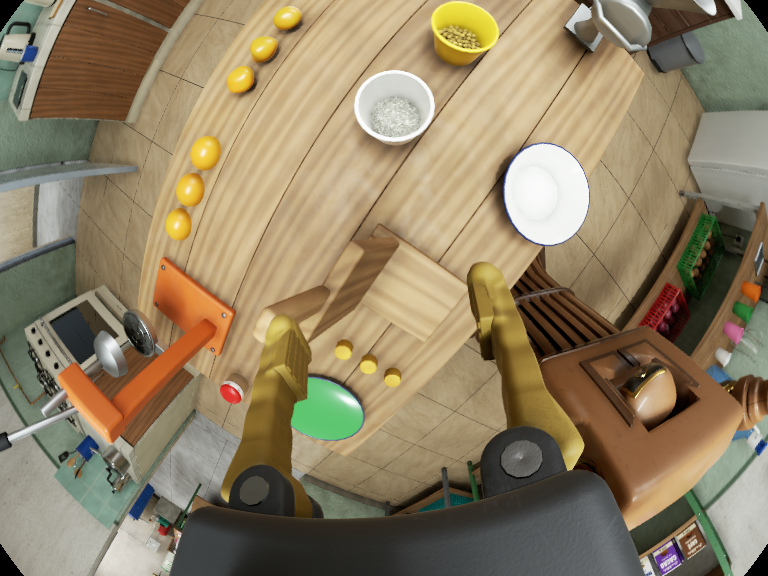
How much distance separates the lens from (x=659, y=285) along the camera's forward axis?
3.402ft

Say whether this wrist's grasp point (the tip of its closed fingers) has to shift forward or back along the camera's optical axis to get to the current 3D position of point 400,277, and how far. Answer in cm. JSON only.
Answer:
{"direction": "forward", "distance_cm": 34.9}

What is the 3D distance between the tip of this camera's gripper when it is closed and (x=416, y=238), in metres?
0.36

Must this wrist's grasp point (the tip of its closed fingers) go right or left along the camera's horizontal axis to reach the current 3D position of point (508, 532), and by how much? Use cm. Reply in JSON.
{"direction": "right", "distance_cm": 1.8}

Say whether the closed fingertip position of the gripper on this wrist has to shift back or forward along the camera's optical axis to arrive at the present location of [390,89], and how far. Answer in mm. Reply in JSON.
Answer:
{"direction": "forward", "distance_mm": 220}

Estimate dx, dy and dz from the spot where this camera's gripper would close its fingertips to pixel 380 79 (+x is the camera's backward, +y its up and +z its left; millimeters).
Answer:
(-179, 305, 5)

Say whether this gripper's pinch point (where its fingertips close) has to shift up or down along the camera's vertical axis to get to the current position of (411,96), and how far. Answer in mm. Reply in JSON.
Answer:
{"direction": "up", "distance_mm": 315}

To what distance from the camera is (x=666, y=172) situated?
0.98 metres

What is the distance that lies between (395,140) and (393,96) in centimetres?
12.9

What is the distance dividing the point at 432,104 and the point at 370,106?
116 mm

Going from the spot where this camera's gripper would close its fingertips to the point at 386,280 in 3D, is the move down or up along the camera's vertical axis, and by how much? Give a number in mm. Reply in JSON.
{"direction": "up", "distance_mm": 26}

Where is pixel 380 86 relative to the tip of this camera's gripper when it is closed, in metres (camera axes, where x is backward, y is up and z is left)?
(-0.201, 0.311, 0.005)

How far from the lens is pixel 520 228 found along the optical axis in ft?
1.34

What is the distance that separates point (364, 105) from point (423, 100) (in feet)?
0.29

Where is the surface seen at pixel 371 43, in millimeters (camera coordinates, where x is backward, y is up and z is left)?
(-357, 432, 22)

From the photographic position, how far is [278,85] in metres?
0.39

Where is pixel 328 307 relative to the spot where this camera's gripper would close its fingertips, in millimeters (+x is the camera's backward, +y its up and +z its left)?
(-158, -8, 59)

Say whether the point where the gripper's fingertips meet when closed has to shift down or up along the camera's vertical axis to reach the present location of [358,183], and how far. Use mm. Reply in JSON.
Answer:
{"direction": "up", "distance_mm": 192}

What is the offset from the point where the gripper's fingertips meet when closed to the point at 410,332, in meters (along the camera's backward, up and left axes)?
(-0.386, -0.071, -0.051)

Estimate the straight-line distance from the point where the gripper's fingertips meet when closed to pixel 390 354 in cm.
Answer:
45.0
